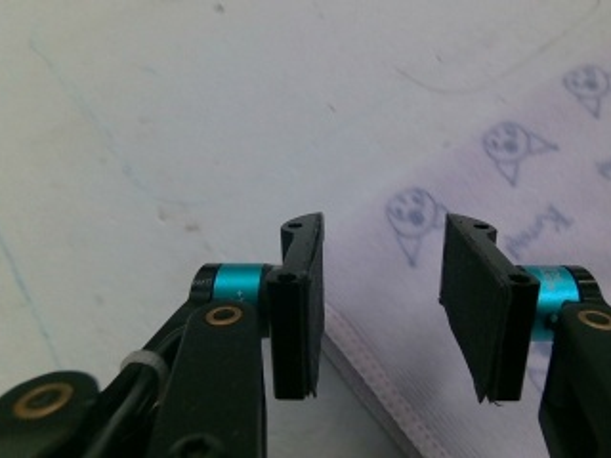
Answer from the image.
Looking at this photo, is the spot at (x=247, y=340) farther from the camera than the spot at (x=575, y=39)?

nope

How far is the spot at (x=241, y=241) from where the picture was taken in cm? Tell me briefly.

16.2 centimetres from the camera.

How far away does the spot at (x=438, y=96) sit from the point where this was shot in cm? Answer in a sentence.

Its depth is about 19.3 centimetres.

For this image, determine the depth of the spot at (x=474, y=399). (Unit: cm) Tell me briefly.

12.7 centimetres, roughly.

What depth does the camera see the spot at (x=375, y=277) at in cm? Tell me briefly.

Maybe 15.0 centimetres.

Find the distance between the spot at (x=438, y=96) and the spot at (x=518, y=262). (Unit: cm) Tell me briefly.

Best guess: 9.0 centimetres.

